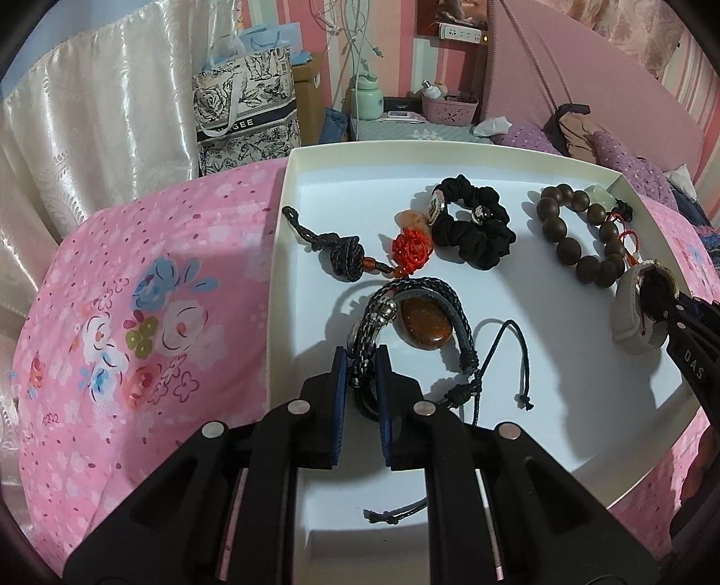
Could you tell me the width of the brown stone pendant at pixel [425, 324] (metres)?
0.020
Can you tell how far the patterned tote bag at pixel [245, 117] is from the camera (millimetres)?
482
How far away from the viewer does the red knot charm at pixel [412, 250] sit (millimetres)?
150
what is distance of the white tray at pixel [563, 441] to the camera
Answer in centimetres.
10.4
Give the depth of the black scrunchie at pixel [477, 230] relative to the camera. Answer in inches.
5.8
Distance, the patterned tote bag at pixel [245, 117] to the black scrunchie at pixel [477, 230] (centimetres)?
56.6
